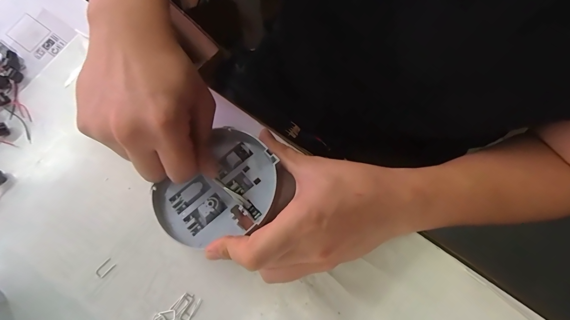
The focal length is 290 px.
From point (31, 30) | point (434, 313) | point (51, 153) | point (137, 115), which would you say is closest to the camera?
point (137, 115)

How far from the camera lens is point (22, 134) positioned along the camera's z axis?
0.281 metres

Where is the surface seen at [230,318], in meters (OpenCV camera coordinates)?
(-0.045, 0.132, 0.241)

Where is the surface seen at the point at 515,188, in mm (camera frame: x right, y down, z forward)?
(203, 25, 256)

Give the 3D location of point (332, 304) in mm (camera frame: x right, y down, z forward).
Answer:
(40, 121, 243)

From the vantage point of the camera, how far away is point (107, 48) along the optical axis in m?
0.197

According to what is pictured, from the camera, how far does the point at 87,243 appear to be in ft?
0.835

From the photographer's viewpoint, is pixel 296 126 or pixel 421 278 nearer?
pixel 421 278

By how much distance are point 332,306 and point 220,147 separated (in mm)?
168

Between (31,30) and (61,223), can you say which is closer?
(61,223)

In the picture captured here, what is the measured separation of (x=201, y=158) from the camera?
21.8cm

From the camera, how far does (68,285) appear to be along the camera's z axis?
9.62 inches

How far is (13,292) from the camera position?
241 millimetres

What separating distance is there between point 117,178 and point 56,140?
7.6cm

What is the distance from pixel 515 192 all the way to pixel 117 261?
1.163 ft

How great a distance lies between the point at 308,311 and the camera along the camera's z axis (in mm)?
242

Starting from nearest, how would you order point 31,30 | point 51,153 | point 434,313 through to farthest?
1. point 434,313
2. point 51,153
3. point 31,30

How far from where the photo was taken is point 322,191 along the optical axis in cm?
20.5

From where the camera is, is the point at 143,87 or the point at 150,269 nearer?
the point at 143,87

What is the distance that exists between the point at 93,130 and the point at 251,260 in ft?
0.458

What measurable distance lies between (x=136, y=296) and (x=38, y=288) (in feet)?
0.268

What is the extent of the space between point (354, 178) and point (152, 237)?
18.2cm

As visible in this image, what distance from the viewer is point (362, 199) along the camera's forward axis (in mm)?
209
